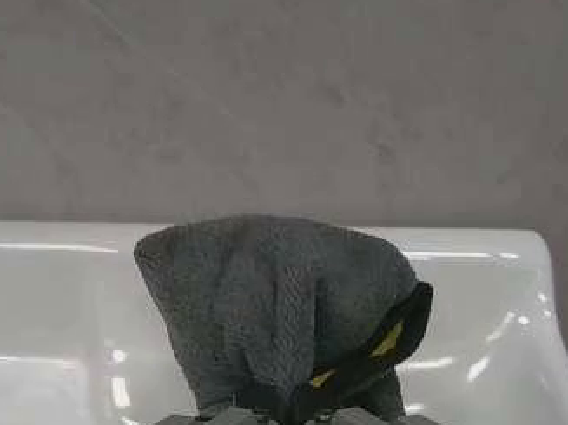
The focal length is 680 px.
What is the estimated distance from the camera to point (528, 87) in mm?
308

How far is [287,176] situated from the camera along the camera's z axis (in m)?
0.328

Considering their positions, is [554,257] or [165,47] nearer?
[165,47]

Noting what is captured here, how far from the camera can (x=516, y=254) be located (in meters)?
0.327

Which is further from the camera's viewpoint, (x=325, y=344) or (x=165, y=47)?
(x=165, y=47)

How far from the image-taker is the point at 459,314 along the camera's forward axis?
1.036 feet

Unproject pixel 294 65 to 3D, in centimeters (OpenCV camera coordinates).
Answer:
(0.4, -6.4, 30.0)

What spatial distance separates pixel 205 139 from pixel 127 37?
0.189 feet

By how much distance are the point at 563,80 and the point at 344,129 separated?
0.098 metres

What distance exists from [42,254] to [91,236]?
25mm

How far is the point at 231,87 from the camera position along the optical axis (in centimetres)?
30.4

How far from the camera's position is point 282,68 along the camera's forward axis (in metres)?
0.300

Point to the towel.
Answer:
(266, 300)

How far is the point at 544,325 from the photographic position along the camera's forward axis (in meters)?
0.308

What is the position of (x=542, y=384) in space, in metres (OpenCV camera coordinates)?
(0.110, 0.074, 0.290)

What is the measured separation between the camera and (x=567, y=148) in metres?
0.323

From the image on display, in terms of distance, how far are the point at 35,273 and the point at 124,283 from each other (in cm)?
4.4

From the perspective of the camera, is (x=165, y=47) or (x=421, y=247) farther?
(x=421, y=247)
